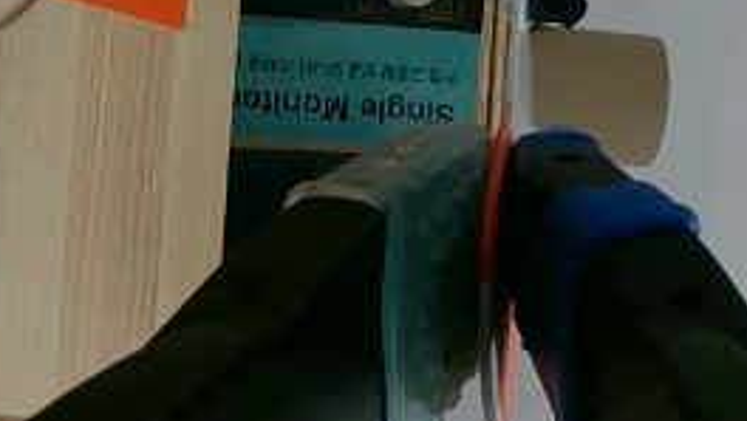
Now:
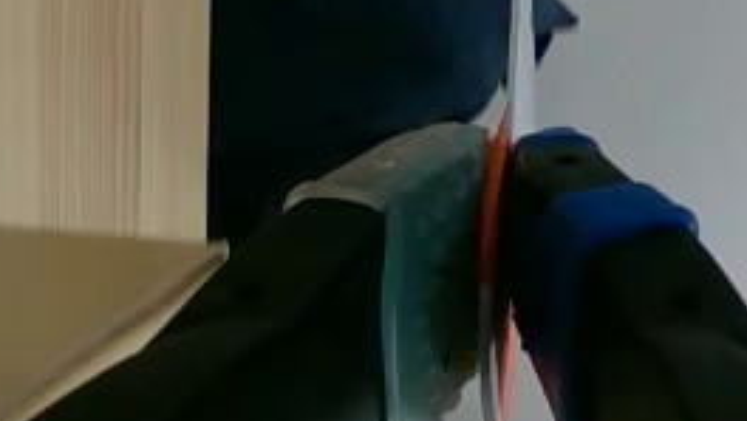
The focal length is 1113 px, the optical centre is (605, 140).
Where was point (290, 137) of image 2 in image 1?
hidden
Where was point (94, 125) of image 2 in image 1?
[112, 311]
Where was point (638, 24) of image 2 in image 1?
hidden
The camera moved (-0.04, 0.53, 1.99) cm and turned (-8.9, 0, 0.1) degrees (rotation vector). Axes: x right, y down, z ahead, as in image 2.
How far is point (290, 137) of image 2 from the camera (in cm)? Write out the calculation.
Match in image 1: hidden, so can't triangulate
Depth by eye ≈ 57.0 cm
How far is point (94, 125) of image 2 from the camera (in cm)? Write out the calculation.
Match in image 1: (112, 311)
Lens distortion: small
With the camera's turn undone = (112, 311) rotated by (8.9, 0, -0.1) degrees = (118, 138)
Shift in x = 118 − 94 = 24 px
Pixels from centre = 118 − 605 = -487 px
Depth = (focal length × move right − pixels from centre × move ahead) / shift = (1113 × (-0.04) − (-487) × 1.99) / 24 = (-44.52 − (-969.13)) / 24 = 924.61 / 24 = 38.5 cm
